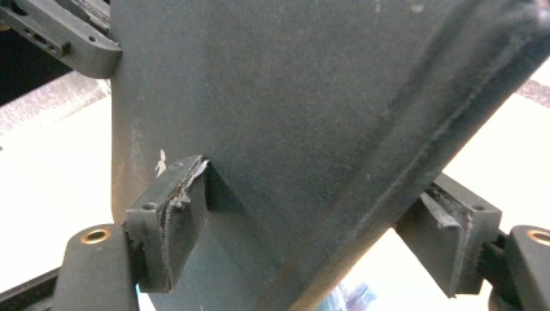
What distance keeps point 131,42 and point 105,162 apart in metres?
0.237

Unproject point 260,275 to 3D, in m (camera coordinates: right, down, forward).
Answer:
(-0.004, 0.035, 0.083)

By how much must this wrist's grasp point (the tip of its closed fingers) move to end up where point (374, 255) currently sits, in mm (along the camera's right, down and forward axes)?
(77, 80, 128)

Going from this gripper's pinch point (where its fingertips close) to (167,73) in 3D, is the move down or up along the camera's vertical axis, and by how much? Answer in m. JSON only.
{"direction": "up", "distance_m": 0.036}

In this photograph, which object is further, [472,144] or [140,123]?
[472,144]

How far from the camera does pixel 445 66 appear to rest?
45 mm

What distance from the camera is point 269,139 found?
0.238ft

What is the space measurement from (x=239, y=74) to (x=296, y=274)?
55 millimetres

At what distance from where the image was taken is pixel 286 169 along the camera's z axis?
0.070 metres

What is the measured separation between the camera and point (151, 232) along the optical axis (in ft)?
0.200

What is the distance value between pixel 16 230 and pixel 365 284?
334 mm

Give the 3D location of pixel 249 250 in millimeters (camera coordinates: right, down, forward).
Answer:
(-7, 28, 84)

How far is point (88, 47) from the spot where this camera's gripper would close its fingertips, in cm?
10.6

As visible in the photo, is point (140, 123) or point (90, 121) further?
point (90, 121)

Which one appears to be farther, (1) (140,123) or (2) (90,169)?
(2) (90,169)

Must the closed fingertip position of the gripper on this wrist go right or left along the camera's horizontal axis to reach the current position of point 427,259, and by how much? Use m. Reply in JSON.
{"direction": "right", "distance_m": 0.030}

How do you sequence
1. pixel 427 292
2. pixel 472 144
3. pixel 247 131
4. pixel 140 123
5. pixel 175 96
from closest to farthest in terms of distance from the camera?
1. pixel 247 131
2. pixel 175 96
3. pixel 140 123
4. pixel 427 292
5. pixel 472 144

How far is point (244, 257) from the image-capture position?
0.086 metres

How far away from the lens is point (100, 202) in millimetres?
289

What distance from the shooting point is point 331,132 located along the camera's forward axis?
0.060 m

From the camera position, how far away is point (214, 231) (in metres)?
0.095

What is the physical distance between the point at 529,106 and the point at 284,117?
14.84 inches

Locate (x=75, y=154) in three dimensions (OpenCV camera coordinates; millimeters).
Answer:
(-233, -1, 329)

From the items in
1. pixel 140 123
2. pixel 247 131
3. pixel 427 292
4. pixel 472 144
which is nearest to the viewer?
pixel 247 131

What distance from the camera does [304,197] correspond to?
0.067 m

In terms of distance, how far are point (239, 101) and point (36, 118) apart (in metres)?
1.606

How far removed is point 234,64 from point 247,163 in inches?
1.09
